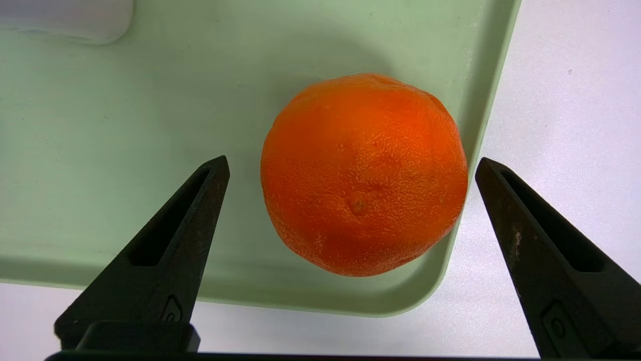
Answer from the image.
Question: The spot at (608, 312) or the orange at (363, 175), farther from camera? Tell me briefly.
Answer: I think the orange at (363, 175).

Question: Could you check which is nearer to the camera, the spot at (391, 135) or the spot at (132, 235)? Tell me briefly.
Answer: It's the spot at (391, 135).

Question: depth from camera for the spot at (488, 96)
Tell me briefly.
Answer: Roughly 146 millimeters from the viewpoint.

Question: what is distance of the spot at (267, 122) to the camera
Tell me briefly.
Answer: 155 millimeters, roughly.

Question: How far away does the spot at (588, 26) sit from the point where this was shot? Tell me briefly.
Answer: Roughly 146 millimeters from the viewpoint.

